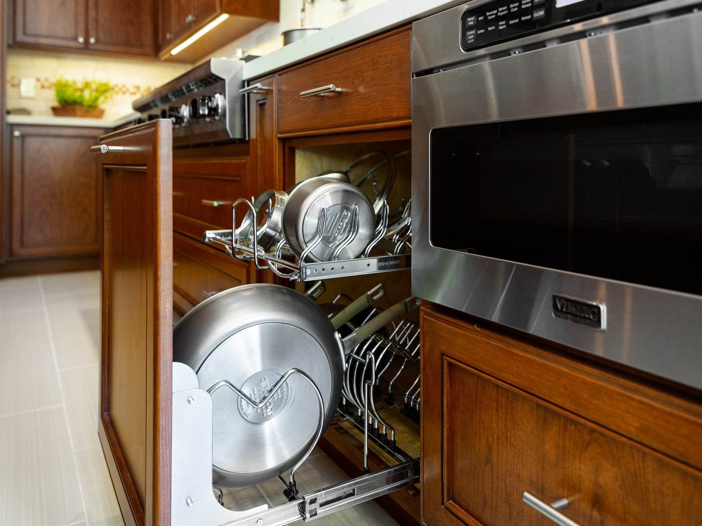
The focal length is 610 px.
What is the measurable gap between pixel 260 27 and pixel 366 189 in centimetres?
193

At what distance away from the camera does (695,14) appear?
521 millimetres

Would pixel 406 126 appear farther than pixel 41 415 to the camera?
No

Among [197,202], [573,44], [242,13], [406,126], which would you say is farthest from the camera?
[242,13]

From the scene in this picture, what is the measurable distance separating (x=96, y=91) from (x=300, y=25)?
83.8 inches

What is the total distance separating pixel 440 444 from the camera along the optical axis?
2.96ft

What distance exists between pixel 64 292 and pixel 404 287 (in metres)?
2.40

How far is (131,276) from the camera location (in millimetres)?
1047

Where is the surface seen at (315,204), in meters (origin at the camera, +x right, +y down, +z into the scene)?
(-0.06, -0.10, 1.05)

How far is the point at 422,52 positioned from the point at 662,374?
0.58 metres

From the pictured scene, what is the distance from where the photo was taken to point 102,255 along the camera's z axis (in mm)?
1426

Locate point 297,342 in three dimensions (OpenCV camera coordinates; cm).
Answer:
(-9, 13, 100)

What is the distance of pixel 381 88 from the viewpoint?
1059 millimetres

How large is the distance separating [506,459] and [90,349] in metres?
1.92

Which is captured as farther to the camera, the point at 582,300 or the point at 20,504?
the point at 20,504

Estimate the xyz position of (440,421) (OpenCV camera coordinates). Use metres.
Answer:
(0.13, 0.24, 0.90)

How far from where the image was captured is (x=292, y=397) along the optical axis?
39.1 inches

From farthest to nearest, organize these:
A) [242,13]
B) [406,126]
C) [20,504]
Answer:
[242,13]
[20,504]
[406,126]

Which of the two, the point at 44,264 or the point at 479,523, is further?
the point at 44,264

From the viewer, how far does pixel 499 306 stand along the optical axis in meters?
0.78

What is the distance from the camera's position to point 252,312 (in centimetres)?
98

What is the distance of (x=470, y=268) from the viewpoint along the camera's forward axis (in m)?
0.84

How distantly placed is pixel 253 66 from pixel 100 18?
122 inches
